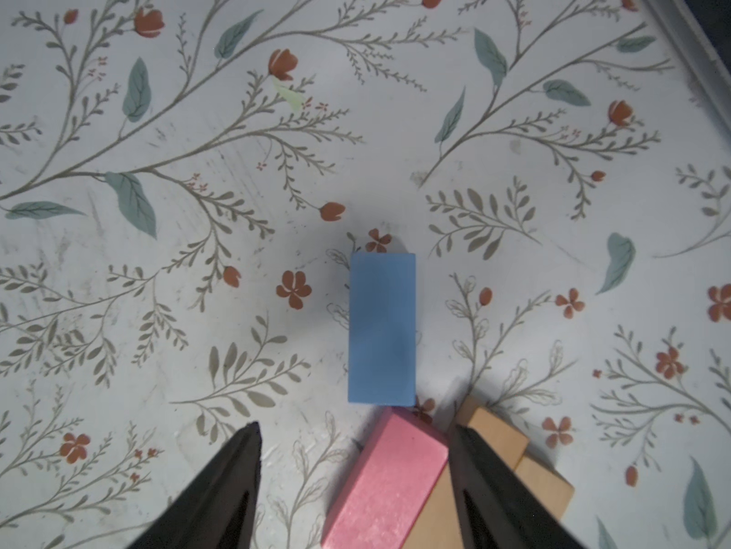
If the image is given a quarter turn counterclockwise, would the pink block @ x=401, y=462 end up below or above the tan wooden block @ x=547, y=485?
Below

Suppose the robot spins its wrist half a turn around the camera's viewing axis. Would the tan wooden block @ x=547, y=485 then appear left or right of the pink block @ x=401, y=462?
Left

